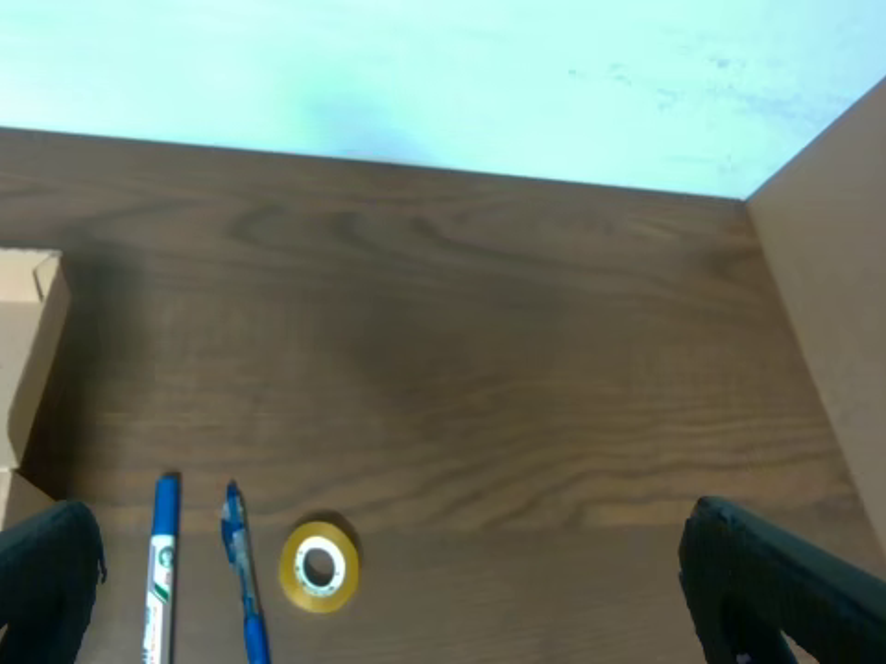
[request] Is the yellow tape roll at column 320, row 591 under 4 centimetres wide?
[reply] No.
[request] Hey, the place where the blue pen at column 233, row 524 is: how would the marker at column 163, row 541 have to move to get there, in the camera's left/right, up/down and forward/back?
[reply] Right 4.1 centimetres, up 0.4 centimetres and forward 2.1 centimetres.
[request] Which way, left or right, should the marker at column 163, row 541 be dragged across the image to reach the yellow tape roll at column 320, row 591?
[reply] Right.
